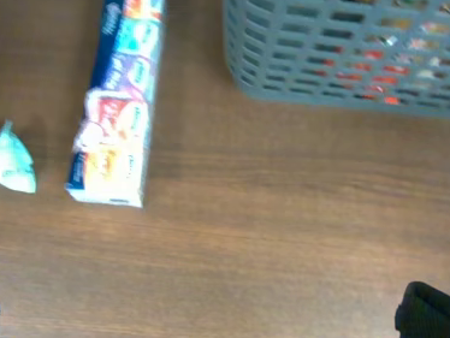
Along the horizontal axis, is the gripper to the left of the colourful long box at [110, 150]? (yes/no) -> no
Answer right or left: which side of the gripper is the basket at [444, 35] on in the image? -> right
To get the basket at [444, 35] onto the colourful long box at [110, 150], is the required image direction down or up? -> down
